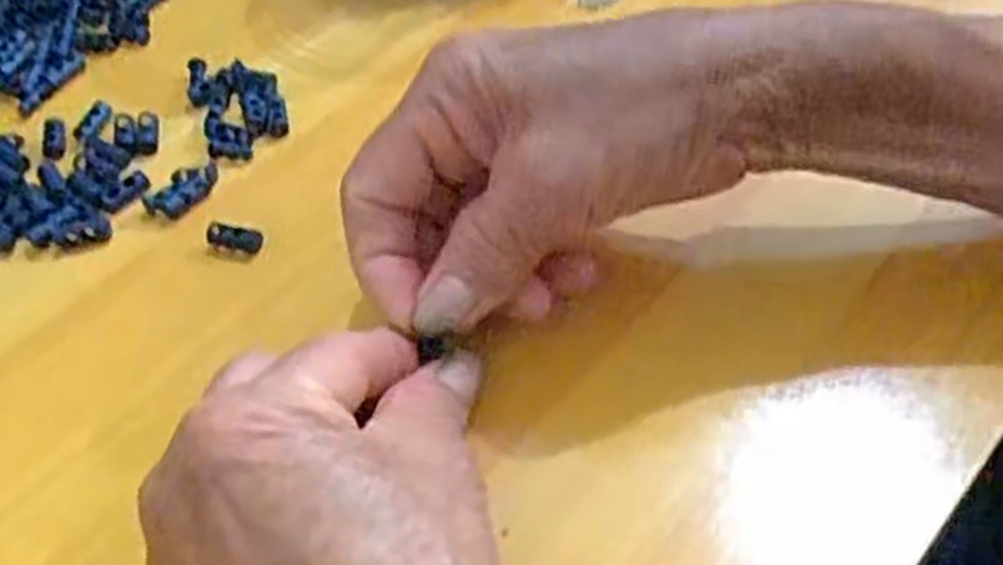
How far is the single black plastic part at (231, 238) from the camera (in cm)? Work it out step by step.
Edges: (205, 232), (263, 244)
True size ~ 2.0 cm
Size in pixels = sqrt((263 - 205)**2 + (244 - 232)**2) = 59 px
Focal length ~ 1020 px
Depth = focal length * true size / size in pixels = 1020 * 2.0 / 59 = 34.6 cm
